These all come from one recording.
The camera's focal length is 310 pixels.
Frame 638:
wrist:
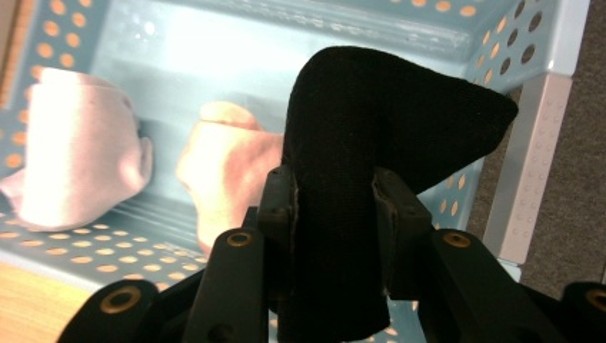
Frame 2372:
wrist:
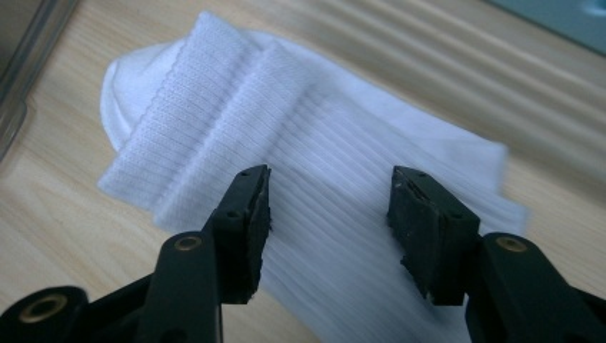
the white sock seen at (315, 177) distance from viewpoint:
0.11 m
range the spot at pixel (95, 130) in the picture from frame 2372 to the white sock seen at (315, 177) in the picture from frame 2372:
0.11 m
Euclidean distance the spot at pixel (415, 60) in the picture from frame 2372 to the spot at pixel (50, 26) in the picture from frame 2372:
0.17 m
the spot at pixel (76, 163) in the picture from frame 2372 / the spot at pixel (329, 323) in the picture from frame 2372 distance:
0.14 m
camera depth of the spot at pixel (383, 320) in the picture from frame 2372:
0.10 m
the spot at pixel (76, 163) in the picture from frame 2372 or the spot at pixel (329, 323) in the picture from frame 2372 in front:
The spot at pixel (329, 323) in the picture from frame 2372
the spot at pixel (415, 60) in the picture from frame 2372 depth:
0.12 m
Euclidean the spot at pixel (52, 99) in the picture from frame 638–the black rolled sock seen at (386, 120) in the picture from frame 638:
0.17 m
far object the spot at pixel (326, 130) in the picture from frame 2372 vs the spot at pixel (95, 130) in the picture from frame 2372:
The spot at pixel (95, 130) in the picture from frame 2372
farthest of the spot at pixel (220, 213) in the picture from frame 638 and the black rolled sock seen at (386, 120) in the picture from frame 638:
The spot at pixel (220, 213) in the picture from frame 638
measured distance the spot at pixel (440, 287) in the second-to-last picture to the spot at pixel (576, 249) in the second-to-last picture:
0.97 m
